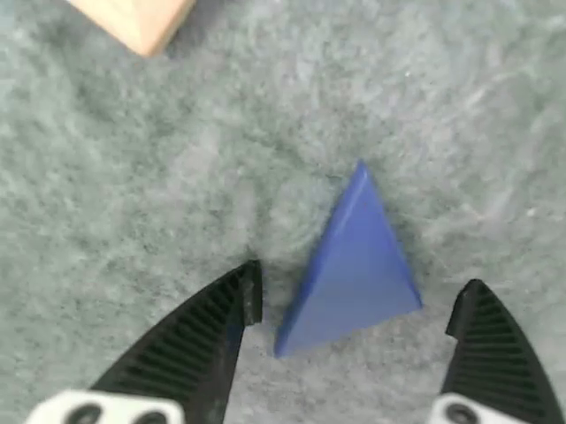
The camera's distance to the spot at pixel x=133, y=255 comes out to 11.8cm.
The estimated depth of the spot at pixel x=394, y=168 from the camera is 11.0cm.
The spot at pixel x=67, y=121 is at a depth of 10.1cm.
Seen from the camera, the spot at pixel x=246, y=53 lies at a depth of 9.6cm.
